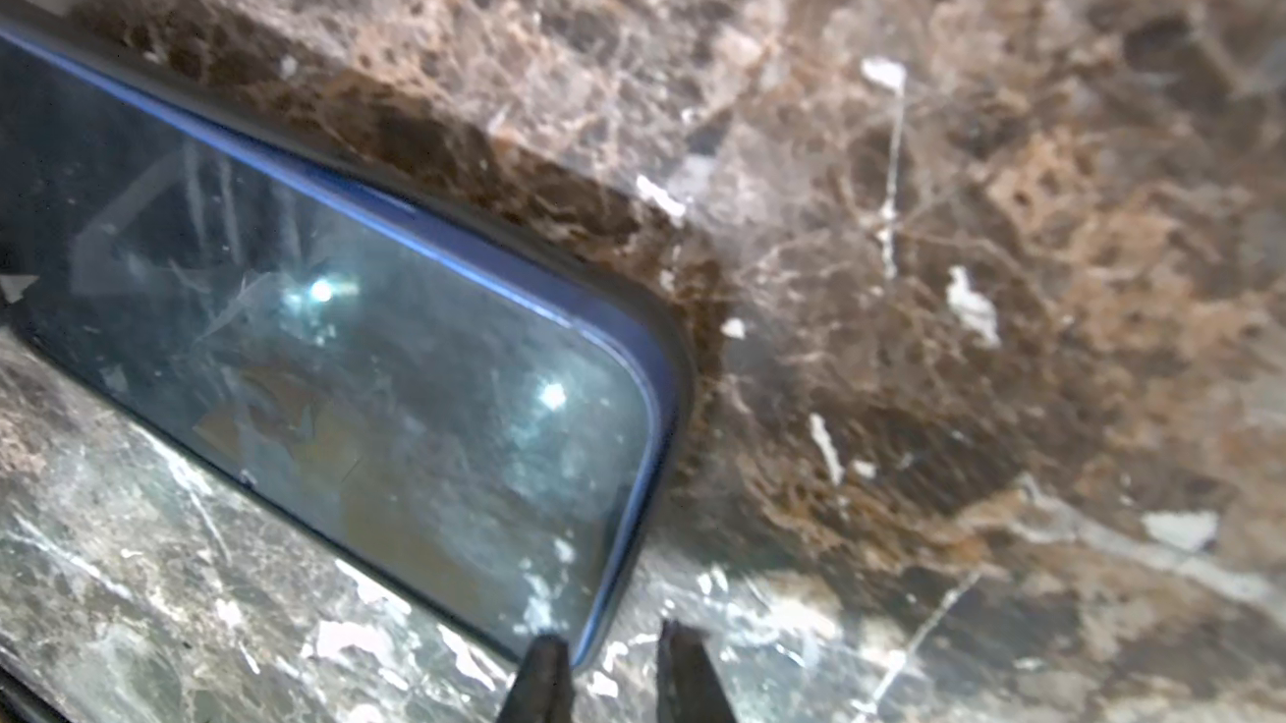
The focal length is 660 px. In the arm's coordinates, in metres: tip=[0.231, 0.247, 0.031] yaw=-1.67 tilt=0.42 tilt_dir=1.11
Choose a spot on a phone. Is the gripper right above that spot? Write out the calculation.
Phone: pixel (390, 362)
Going straight down, the gripper lands at: (654, 571)
Error right in the picture: about -0.038 m
Error up in the picture: about 0.035 m
Picture right, in the arm's axes = (cos(yaw), sin(yaw)) = (cos(-1.67), sin(-1.67)) = (-0.099, -0.995)
Picture up, in the arm's axes = (-sin(yaw), cos(yaw)) = (0.995, -0.099)
Move = error right * picture right + error up * picture up = -0.038 * (-0.099, -0.995) + 0.035 * (0.995, -0.099) = (0.039, 0.034) m
Goal = tip + move = (0.231, 0.247) + (0.039, 0.034) = (0.270, 0.281) m
Distance to move = sqrt(0.039^2 + 0.034^2) = 0.052 m
Lined up (within 0.02 m)? 0.052 >= 0.02, so no
